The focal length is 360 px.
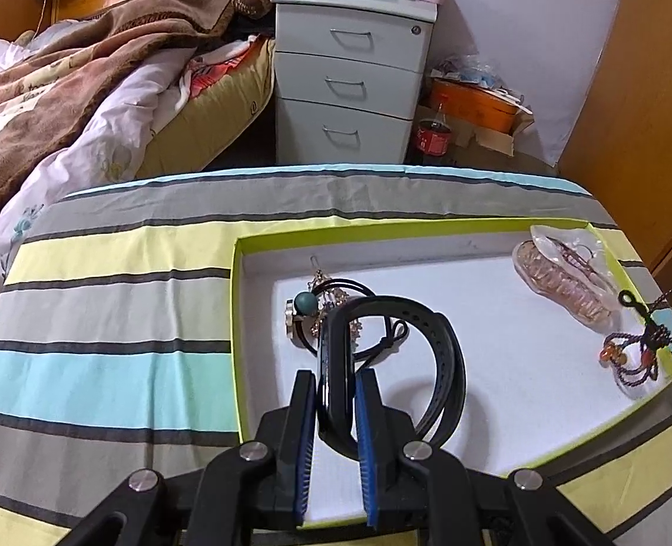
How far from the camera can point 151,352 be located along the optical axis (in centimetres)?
17.9

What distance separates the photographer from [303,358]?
0.186 metres

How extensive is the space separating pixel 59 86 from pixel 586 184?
4.893 ft

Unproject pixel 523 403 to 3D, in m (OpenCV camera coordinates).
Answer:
(0.107, 0.073, 0.177)

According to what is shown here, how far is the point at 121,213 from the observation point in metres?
0.249

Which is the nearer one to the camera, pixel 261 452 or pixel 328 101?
pixel 261 452

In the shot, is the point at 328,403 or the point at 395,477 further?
the point at 328,403

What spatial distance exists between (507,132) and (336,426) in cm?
119.9

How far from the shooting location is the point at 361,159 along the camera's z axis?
3.301ft

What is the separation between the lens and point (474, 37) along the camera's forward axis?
1001 millimetres

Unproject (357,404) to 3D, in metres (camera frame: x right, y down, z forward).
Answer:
(0.006, 0.039, 0.103)

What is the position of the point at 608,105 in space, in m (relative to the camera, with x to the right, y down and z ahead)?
(0.856, -0.537, 0.808)

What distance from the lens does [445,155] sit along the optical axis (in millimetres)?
1124

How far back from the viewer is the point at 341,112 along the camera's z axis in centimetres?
90.6

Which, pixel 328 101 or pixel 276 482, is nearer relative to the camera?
pixel 276 482

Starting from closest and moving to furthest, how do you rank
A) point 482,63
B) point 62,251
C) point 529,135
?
point 62,251 < point 482,63 < point 529,135

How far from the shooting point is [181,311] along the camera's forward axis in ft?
0.650

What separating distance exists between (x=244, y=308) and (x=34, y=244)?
20.4 centimetres

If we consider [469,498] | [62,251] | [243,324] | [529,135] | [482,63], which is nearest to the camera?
[469,498]

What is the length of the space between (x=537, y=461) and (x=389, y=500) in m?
0.114

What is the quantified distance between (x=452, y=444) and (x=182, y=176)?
0.281 meters

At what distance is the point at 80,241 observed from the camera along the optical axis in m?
0.227

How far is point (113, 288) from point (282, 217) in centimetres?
12.8
